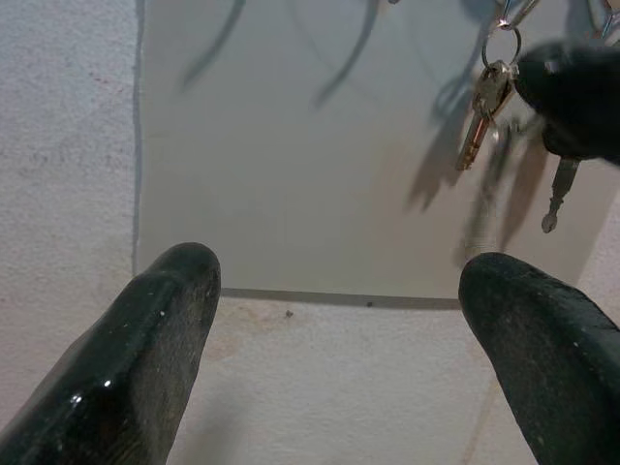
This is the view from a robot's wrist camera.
1. Let me know the depth of the spot at (404,50).
A. 43.4 centimeters
B. 19.8 centimeters
C. 29.3 centimeters
B
2. What distance separates the spot at (386,119) from the camera?
A. 21.1 centimeters
B. 88.1 centimeters
C. 43.1 centimeters
D. 180.2 centimeters
A
3. Find the real distance, not the image one, between the spot at (517,223) and the spot at (432,94).
A. 10.6 centimeters
B. 6.3 centimeters
A
4. What depth would a depth sensor at the camera report for the spot at (432,94)?
A. 8.1 centimeters
B. 5.1 centimeters
C. 13.1 centimeters
D. 21.0 centimeters
D
